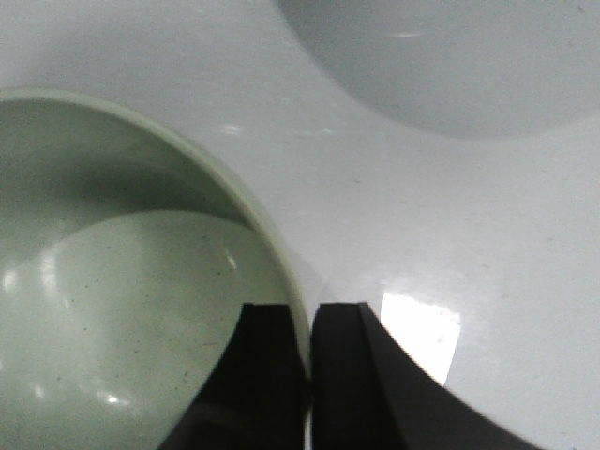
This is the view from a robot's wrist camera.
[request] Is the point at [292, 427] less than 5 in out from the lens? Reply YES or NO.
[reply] YES
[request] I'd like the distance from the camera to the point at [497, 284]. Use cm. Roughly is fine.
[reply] Roughly 20 cm.
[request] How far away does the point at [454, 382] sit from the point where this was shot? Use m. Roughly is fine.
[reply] I'd say 0.20 m.
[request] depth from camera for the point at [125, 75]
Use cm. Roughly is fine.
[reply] 20 cm or so.
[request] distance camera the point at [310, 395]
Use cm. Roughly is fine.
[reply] The camera is 9 cm from the point at [310, 395].
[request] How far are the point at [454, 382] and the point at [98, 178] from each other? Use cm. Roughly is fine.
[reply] Roughly 17 cm.
